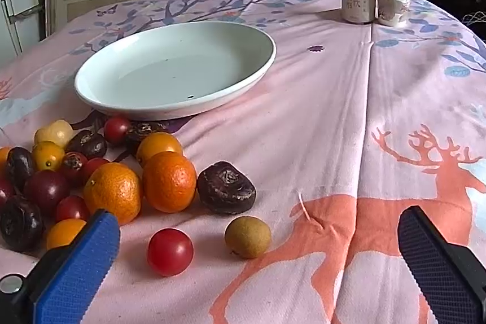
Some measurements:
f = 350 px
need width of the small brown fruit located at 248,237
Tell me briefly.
Close to 3.0 cm.
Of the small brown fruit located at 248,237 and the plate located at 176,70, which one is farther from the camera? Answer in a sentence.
The plate, it's more distant.
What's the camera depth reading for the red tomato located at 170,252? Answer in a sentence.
Its depth is about 19.4 cm.
